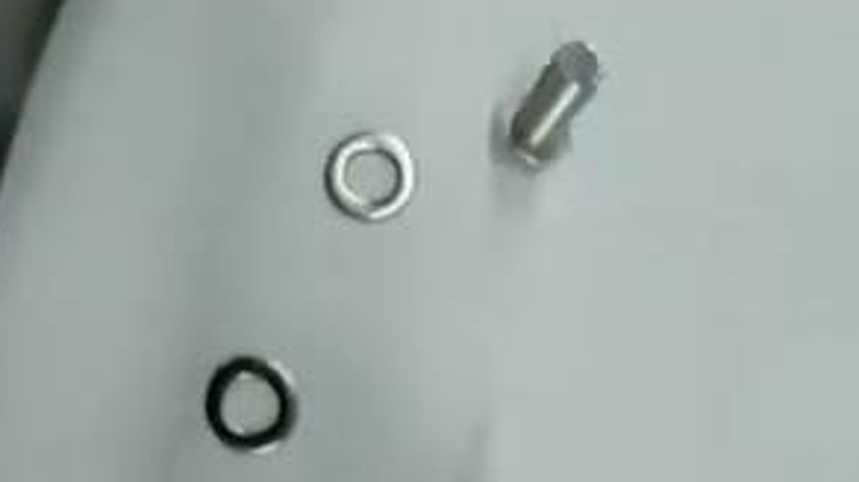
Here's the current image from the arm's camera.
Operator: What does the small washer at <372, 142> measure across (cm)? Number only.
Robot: 3.5
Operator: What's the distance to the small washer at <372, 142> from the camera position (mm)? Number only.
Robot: 242
